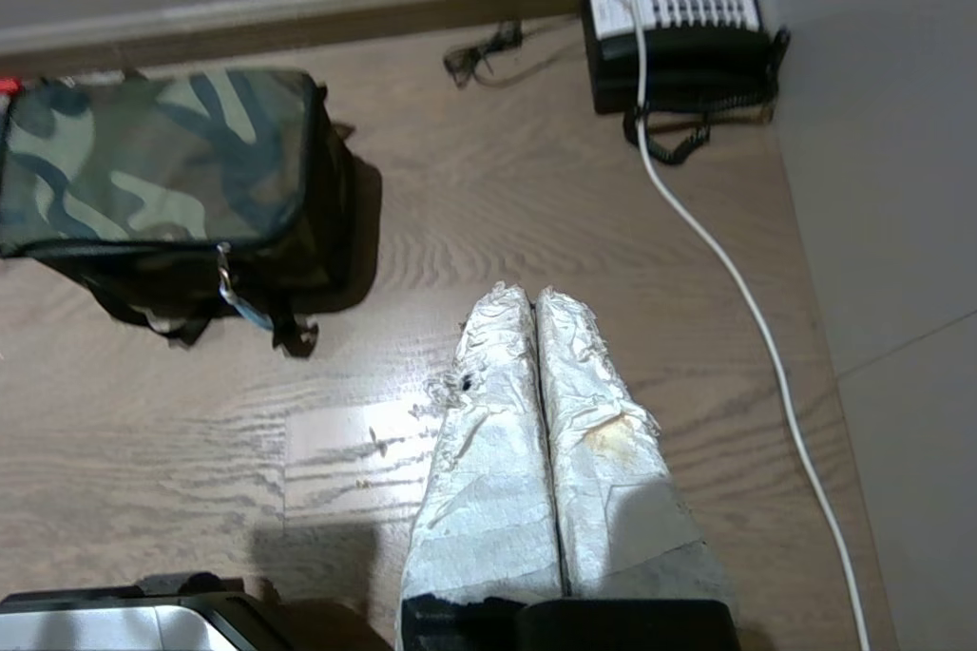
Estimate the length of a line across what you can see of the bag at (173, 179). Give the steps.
True size ≈ 28.7 cm
Opposite edges: (161, 333), (182, 76)
Apparent size = √((182 − 161)² + (333 − 76)²) = 258 px
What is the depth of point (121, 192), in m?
0.58
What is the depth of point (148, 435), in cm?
69.2
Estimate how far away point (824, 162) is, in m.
0.63
